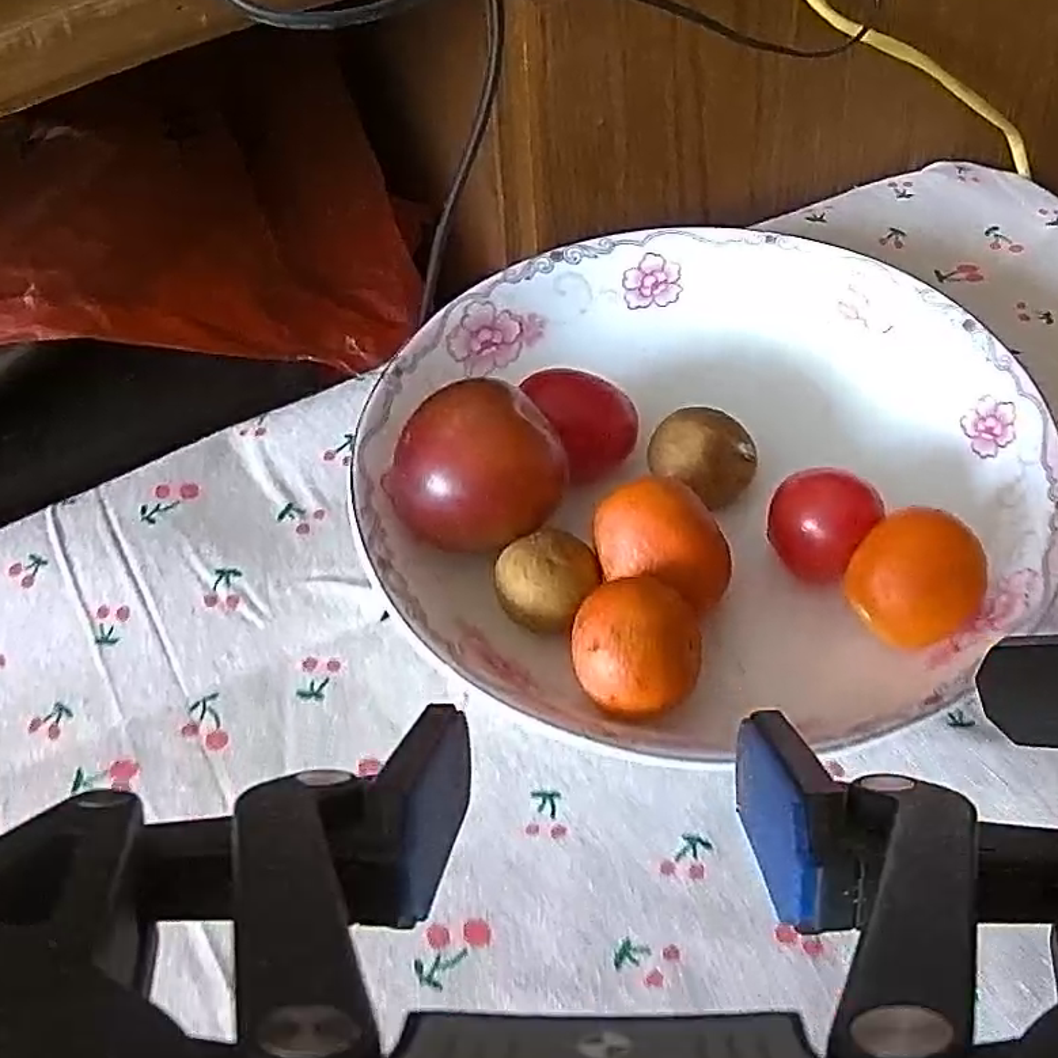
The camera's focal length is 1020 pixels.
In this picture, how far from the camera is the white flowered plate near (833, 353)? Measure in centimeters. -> Roughly 29.8 centimeters
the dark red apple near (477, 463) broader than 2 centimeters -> Yes
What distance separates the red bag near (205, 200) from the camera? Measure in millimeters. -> Roughly 361 millimeters
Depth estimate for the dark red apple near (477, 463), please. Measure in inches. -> Roughly 9.1 inches
